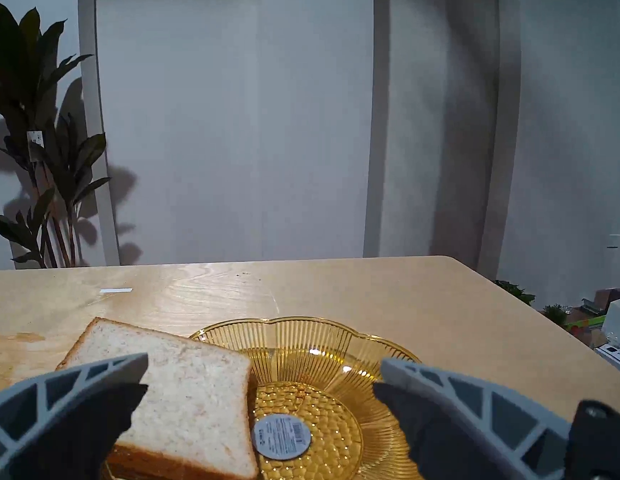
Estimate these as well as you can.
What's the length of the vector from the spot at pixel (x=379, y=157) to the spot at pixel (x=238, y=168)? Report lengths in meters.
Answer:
about 0.747 meters
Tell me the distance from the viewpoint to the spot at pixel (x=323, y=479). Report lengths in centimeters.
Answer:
about 19.1 centimeters
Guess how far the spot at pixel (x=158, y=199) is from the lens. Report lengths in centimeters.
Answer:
about 174.3 centimeters
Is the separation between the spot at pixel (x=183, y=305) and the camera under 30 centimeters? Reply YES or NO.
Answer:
NO
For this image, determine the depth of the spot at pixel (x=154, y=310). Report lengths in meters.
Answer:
about 0.389 meters
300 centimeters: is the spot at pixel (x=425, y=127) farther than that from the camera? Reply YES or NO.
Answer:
NO
